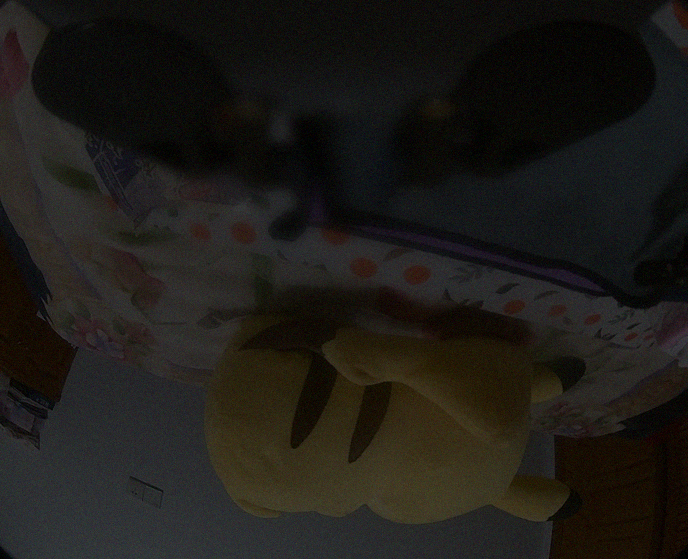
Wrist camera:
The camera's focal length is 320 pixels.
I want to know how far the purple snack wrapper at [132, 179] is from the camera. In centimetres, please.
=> 15.8cm
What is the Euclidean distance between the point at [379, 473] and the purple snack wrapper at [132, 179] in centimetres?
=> 32.5cm
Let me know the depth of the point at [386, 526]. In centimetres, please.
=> 101.9cm
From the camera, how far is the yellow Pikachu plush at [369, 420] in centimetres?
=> 27.6cm
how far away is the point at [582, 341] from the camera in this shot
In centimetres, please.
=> 31.6cm
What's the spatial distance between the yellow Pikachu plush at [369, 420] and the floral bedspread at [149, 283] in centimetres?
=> 30.3cm
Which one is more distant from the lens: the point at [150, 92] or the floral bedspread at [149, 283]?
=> the floral bedspread at [149, 283]
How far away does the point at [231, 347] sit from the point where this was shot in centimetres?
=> 30.9cm
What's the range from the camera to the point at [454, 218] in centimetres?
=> 17.9cm
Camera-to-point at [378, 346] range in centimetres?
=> 26.4cm
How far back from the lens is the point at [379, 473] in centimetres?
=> 27.3cm
